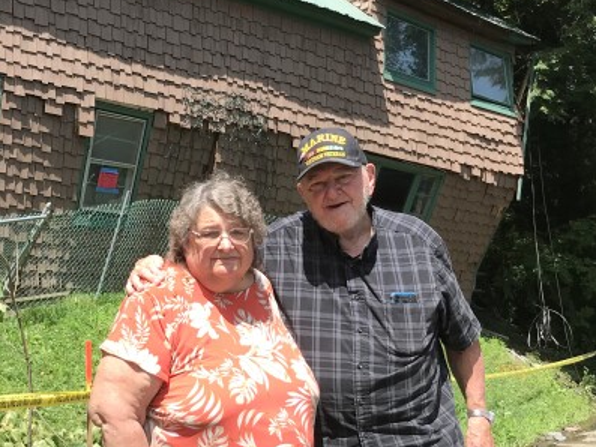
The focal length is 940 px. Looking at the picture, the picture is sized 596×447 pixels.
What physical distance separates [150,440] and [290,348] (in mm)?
512

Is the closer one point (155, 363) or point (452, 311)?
point (155, 363)

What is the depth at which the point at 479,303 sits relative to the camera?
21044 millimetres

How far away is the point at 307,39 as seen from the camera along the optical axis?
14.6 m

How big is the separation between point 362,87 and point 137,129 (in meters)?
4.46

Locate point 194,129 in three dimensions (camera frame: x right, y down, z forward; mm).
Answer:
(-1434, -1297, 12850)

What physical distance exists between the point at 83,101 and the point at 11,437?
22.5ft

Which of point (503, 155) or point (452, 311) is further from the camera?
point (503, 155)

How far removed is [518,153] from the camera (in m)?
18.1

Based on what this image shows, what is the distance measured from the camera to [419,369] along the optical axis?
3.05 meters

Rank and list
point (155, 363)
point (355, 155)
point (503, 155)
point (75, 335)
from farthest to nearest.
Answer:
point (503, 155) > point (75, 335) > point (355, 155) > point (155, 363)

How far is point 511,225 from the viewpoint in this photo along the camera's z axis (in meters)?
22.0

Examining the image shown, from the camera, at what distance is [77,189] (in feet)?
37.9

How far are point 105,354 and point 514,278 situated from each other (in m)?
18.9

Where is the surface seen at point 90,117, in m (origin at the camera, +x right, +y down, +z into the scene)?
(-2.60, -1.33, 11.51)

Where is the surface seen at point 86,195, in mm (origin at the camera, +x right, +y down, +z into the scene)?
(-2693, -351, 11708)

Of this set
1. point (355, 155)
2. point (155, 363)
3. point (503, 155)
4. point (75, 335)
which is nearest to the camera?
point (155, 363)

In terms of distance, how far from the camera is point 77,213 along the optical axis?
9.53 metres

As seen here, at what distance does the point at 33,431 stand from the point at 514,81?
50.1 feet

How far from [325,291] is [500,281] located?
18.4 meters

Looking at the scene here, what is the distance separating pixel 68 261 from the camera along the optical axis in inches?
390

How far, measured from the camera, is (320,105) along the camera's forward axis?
14.6 meters

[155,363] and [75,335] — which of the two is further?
[75,335]
